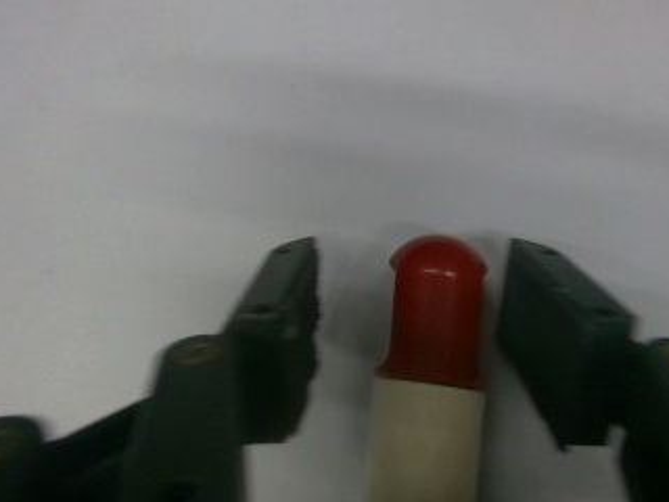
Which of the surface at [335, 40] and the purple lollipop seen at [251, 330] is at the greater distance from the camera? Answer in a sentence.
I don't see a purple lollipop.
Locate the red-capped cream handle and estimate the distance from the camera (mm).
[435, 314], 90 millimeters
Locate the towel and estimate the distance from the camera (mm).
No towel in view, so I can't say.
